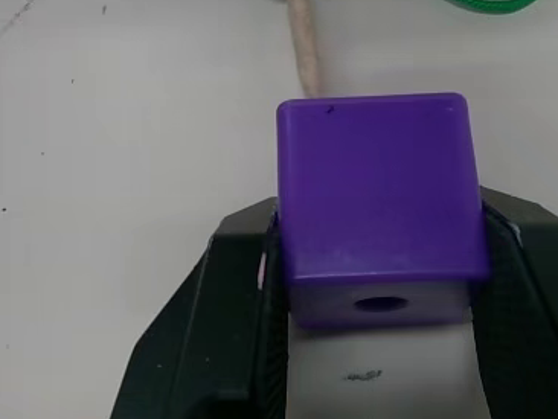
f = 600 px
I'm wondering how far the purple block at (380, 206) is from the spot at (70, 236).
About 6.1 centimeters.

I'm wondering how far the spot at (503, 262) is from the spot at (423, 299).
About 1.5 centimeters.

I'm wondering how far the spot at (430, 223) is from the spot at (153, 374).
About 3.9 centimeters.

I'm wondering how far the spot at (272, 259) is from the spot at (249, 334).
About 1.2 centimeters.

Give the depth of the purple block at (380, 206) relative to the camera.
About 8.0 centimeters.

Compare the spot at (503, 262) with the spot at (70, 236): which one is closer to the camera?
The spot at (503, 262).

Report the depth value at the spot at (249, 334).
About 6.5 centimeters.

For this image, determine the depth of the spot at (272, 259).
About 7.5 centimeters.

